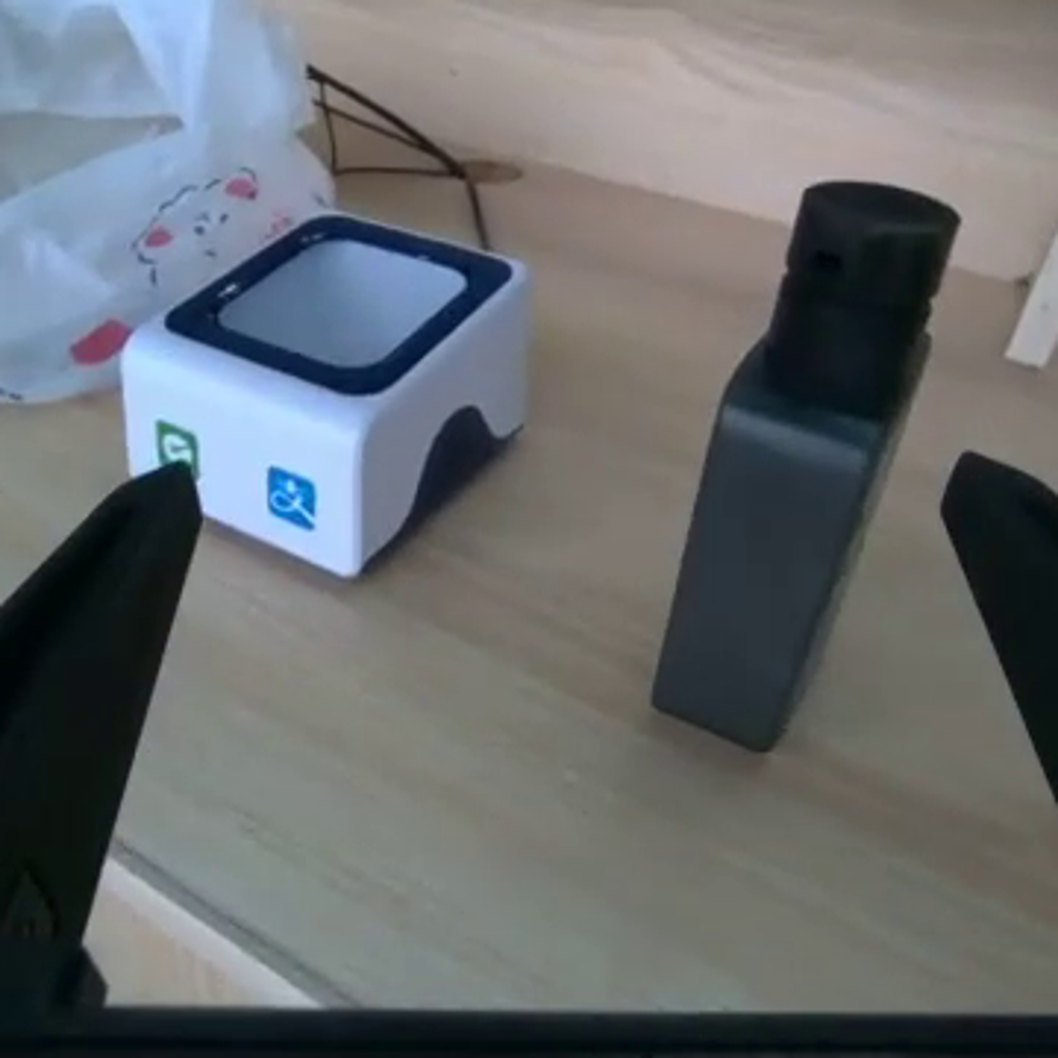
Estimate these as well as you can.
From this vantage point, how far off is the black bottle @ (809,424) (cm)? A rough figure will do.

20 cm

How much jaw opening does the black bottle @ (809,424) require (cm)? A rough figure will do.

4 cm

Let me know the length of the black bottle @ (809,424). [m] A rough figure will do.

0.14 m

